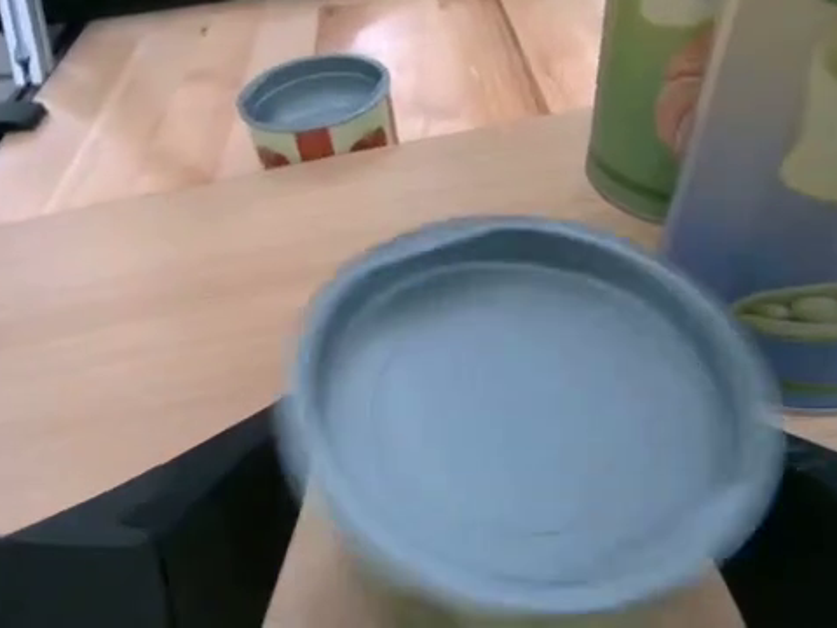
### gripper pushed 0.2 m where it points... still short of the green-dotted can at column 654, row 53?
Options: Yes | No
No

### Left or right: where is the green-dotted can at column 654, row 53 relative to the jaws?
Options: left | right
right

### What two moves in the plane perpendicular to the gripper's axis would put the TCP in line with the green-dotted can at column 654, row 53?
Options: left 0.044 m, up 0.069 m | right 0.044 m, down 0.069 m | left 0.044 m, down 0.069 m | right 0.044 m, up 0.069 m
right 0.044 m, up 0.069 m

